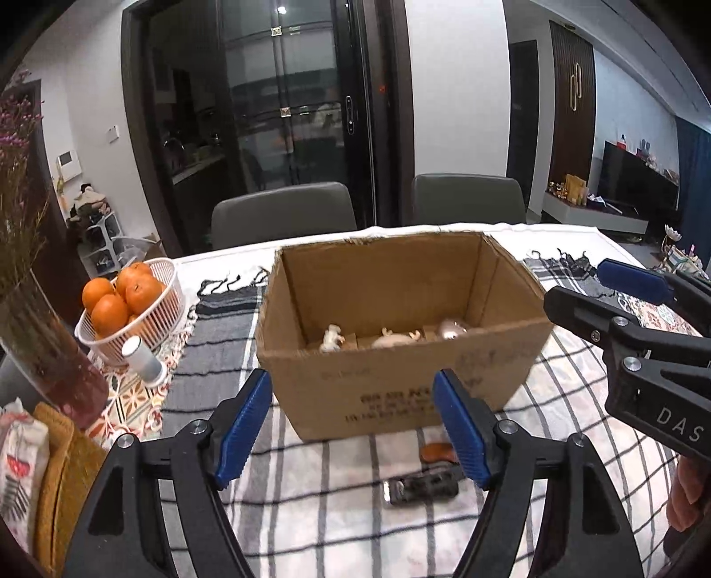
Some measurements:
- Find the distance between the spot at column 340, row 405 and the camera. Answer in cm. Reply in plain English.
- Measured from the camera, the spot at column 340, row 405 is 20.7 centimetres away.
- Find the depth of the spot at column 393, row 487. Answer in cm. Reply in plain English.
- In camera coordinates, the spot at column 393, row 487 has a depth of 20.0 centimetres.
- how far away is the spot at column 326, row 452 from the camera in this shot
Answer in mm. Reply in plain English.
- The distance from the camera to the spot at column 326, row 452 is 250 millimetres.
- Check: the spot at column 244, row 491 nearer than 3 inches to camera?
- No.
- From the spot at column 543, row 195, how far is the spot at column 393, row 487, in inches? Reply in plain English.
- Between the spot at column 543, row 195 and the spot at column 393, row 487, the distance is 119.6 inches.
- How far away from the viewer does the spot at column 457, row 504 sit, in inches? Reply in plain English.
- Along the camera's viewing axis, the spot at column 457, row 504 is 7.6 inches out.
